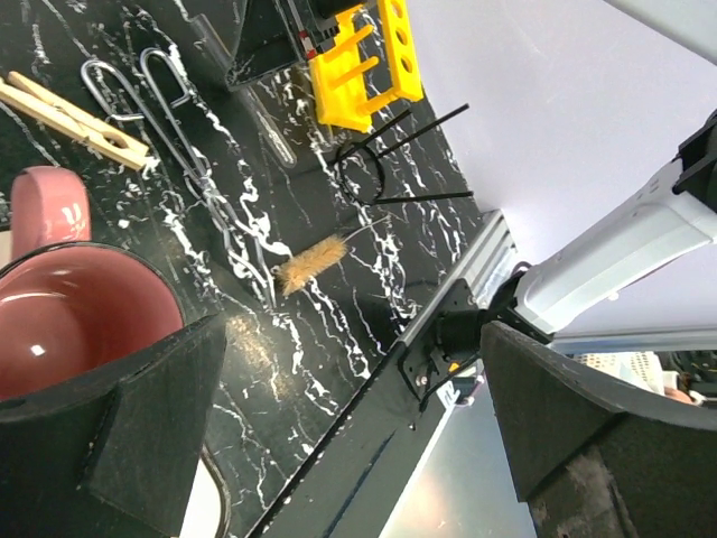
Q: If the pink cup were pushed sideways toward the image's middle, would it go right or left?
1: right 2: left
A: 1
Q: Would turning the camera to the right make the pink cup drift toward the edge of the frame?
1: no 2: yes
A: 2
